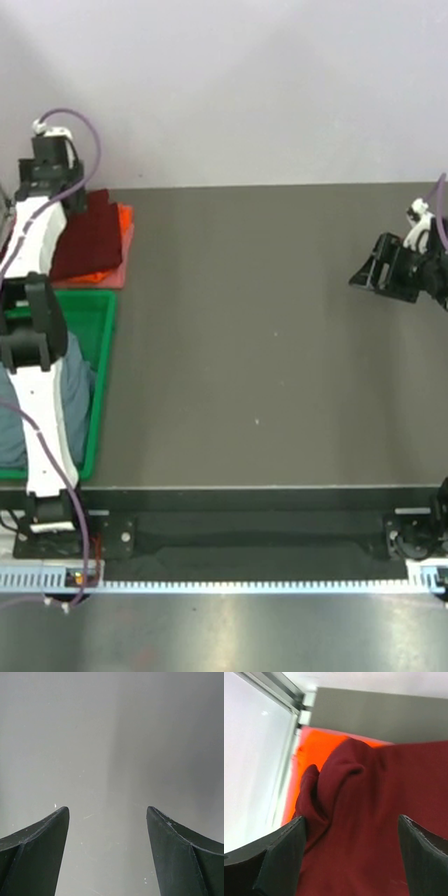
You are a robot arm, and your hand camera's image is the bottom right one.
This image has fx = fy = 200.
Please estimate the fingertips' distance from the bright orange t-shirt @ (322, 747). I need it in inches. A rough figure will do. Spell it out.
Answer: five inches
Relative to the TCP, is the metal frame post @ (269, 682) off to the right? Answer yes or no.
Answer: no
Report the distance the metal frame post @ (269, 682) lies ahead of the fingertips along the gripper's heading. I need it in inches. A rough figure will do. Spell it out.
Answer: eight inches
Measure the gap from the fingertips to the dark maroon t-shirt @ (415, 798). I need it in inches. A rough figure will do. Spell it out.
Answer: three inches
